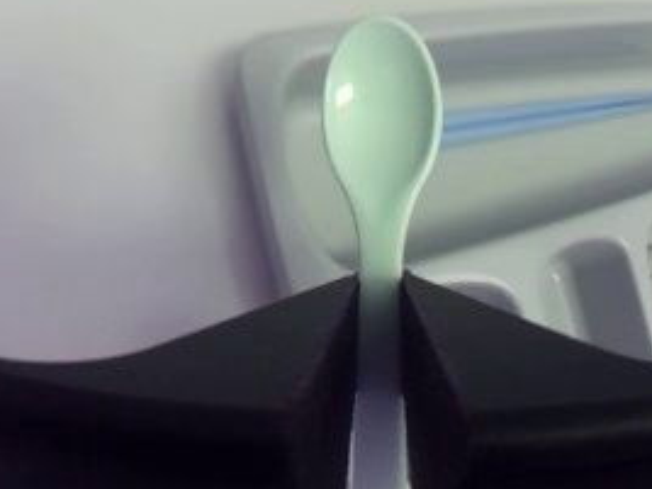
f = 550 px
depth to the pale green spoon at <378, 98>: 10.4 centimetres
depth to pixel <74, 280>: 17.1 centimetres
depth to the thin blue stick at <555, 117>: 23.6 centimetres
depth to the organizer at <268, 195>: 16.2 centimetres
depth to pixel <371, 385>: 10.5 centimetres
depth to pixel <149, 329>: 17.6 centimetres
